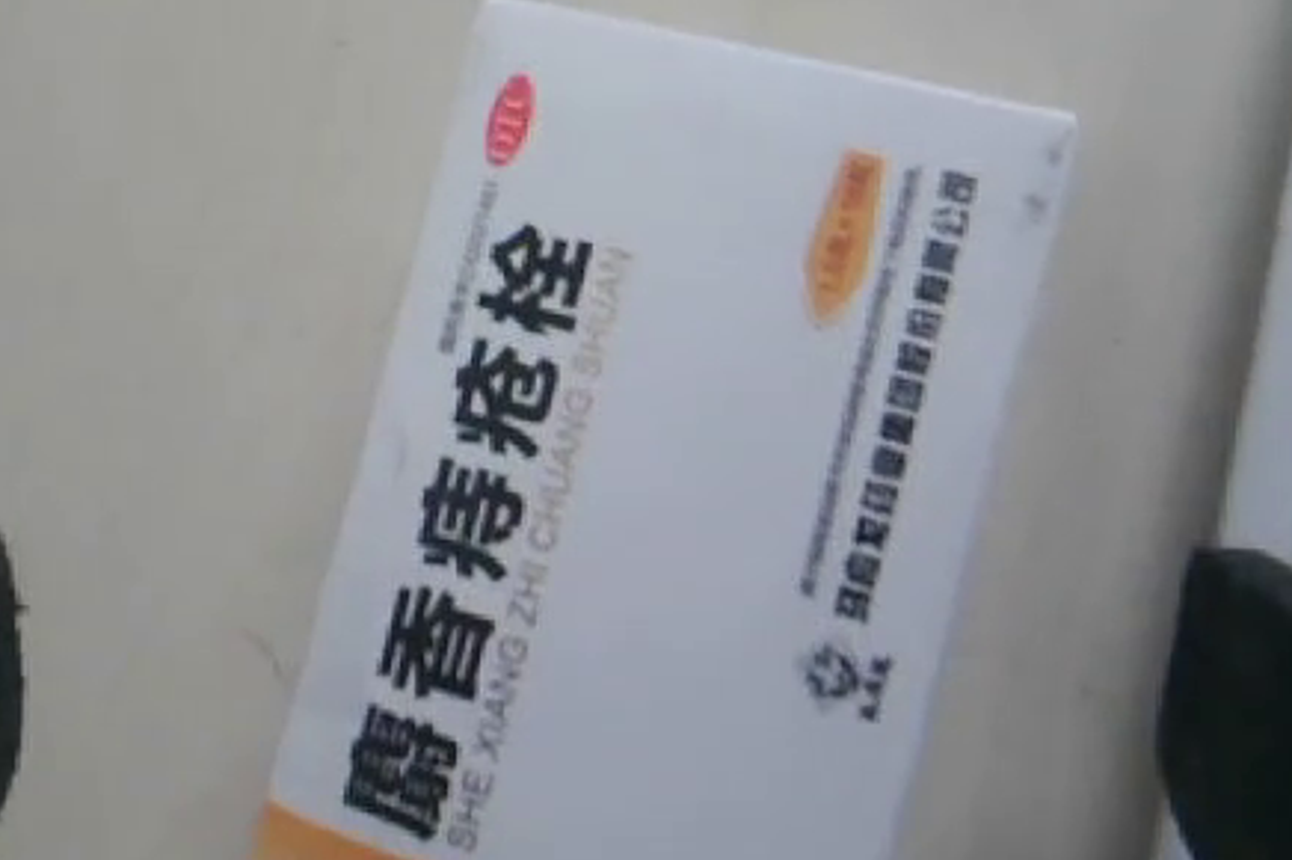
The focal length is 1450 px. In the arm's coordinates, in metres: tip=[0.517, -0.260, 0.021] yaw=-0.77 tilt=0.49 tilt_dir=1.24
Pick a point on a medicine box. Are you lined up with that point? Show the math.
Medicine box: pixel (662, 591)
Spot straight below the gripper: (639, 624)
Gap right in the picture ≈ 0.001 m
Gap up in the picture ≈ 0.003 m
Picture right, in the arm's axes = (cos(yaw), sin(yaw)) = (cos(-0.77), sin(-0.77)) = (0.718, -0.696)
Picture up, in the arm's axes = (-sin(yaw), cos(yaw)) = (0.696, 0.718)
Move = gap right · picture right + gap up · picture up = 0.001 · (0.718, -0.696) + 0.003 · (0.696, 0.718) = (0.003, 0.001) m
Goal = tip + move = (0.517, -0.260) + (0.003, 0.001) = (0.520, -0.259) m
Length of the move = √(0.003² + 0.001²) = 0.003 m
Lined up (within 0.02 m)? 0.003 < 0.02, so yes
